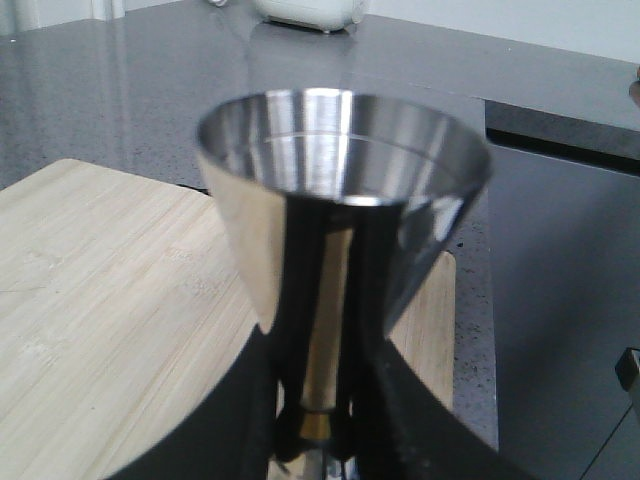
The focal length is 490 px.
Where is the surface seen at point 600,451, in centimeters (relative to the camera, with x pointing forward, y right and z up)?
(86.6, 48.8, -40.4)

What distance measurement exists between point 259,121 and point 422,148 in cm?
3.5

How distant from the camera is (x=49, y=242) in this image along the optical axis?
0.268m

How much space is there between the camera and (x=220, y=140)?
93mm

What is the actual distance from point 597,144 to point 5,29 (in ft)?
2.669

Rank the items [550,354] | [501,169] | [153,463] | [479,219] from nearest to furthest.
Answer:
[153,463] < [479,219] < [501,169] < [550,354]

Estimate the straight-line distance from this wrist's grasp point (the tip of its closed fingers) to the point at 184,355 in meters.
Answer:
0.116

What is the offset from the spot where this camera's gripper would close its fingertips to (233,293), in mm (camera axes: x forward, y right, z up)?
(135, -44, -4)

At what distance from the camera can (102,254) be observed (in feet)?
0.870

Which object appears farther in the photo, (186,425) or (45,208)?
(45,208)

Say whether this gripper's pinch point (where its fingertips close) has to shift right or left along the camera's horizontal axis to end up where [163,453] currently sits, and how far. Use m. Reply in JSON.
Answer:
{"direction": "left", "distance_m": 0.019}

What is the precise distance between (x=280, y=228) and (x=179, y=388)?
0.159 meters

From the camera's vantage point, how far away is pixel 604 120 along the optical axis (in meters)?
0.683

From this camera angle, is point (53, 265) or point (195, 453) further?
point (53, 265)

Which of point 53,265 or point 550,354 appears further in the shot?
point 550,354

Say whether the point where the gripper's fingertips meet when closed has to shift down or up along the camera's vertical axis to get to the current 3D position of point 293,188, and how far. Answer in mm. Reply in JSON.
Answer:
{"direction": "up", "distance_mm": 40}

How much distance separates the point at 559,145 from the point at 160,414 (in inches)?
26.22

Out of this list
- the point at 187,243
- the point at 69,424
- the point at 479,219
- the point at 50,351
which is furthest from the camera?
the point at 479,219

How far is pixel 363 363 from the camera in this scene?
0.082m

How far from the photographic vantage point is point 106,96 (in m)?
0.520

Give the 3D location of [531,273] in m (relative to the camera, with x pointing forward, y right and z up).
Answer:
(0.767, 0.326, -0.083)

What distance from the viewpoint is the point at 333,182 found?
0.372 feet

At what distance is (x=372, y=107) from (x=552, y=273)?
73.8cm

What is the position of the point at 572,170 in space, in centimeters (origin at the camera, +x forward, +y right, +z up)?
(68.6, 34.8, 6.8)

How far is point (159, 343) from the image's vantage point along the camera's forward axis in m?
0.218

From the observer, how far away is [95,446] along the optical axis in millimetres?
175
